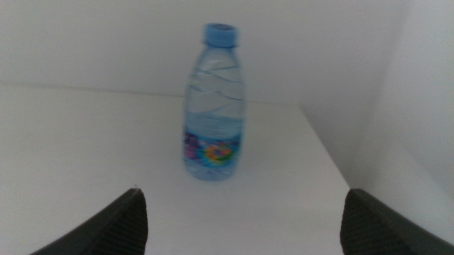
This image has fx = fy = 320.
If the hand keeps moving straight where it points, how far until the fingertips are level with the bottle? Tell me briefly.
Around 20.2 cm forward.
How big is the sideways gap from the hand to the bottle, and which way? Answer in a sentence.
I'd say 1.9 cm to the left.
